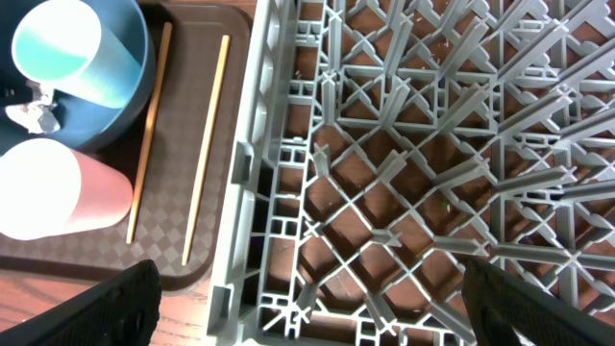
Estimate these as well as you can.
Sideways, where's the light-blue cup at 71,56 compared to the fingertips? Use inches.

left 8.6 in

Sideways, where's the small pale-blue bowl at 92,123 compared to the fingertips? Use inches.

left 9.0 in

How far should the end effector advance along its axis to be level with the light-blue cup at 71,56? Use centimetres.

23.4 cm

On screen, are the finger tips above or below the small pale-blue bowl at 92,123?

below

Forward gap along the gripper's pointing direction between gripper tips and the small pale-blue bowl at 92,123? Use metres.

0.248 m

